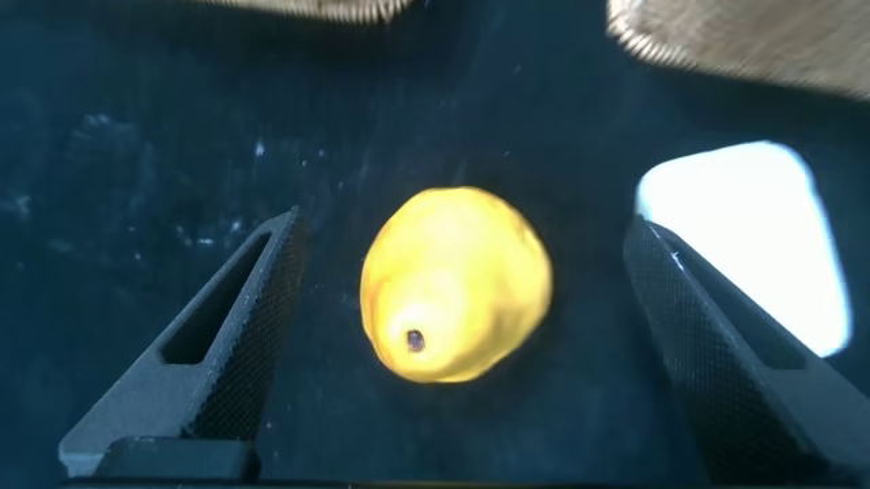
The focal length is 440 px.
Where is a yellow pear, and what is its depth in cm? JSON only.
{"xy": [456, 284], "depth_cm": 12.6}
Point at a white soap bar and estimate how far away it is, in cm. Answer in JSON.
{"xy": [741, 238], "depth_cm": 16.4}
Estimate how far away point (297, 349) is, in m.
0.198
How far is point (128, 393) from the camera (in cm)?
7.3
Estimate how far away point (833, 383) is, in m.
0.082
